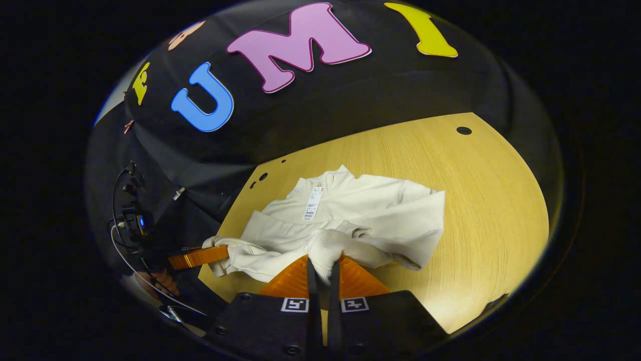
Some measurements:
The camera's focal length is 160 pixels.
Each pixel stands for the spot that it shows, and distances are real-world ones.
[INFO] the spot at column 309, row 161 to the spot at column 194, row 125 straight line: 21.3 in
[INFO] the spot at column 309, row 161 distance to camera: 25.2 in
[INFO] the spot at column 422, row 101/the spot at column 194, row 125 closer to camera: the spot at column 422, row 101
[INFO] estimated depth of the spot at column 446, row 132: 15.5 in
[INFO] camera-nearest of the spot at column 398, row 121 and the spot at column 329, row 62: the spot at column 329, row 62
